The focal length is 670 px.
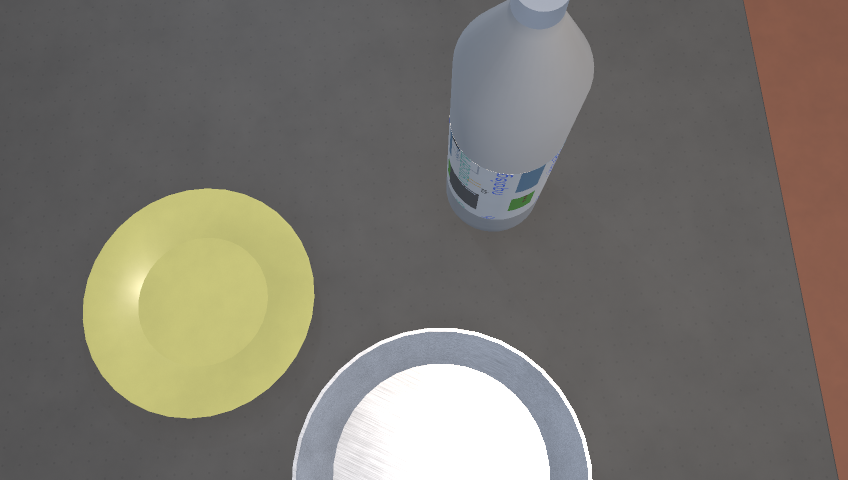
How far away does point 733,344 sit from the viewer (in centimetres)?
59.8

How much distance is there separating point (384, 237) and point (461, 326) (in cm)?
11.0

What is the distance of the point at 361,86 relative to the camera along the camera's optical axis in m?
0.669

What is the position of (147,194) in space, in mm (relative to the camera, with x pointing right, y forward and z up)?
(-267, 643, 44)

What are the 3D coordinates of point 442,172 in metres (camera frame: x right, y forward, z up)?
(0.018, 0.644, 0.065)

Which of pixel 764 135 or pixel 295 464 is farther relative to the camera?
pixel 764 135

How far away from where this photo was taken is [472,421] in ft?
1.906

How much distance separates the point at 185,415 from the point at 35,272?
8.12 inches

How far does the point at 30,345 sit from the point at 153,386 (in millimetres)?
128

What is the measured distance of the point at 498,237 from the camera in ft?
2.056

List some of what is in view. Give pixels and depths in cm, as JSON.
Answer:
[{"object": "bottle", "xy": [512, 108], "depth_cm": 39.3}]

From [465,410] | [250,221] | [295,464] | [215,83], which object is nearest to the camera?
[295,464]

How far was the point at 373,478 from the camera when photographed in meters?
0.570

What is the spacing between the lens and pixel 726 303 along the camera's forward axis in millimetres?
608

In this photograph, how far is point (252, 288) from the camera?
0.614 metres

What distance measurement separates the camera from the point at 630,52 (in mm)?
674

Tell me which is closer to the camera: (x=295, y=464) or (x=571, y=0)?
(x=295, y=464)

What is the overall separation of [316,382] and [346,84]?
29.4 centimetres
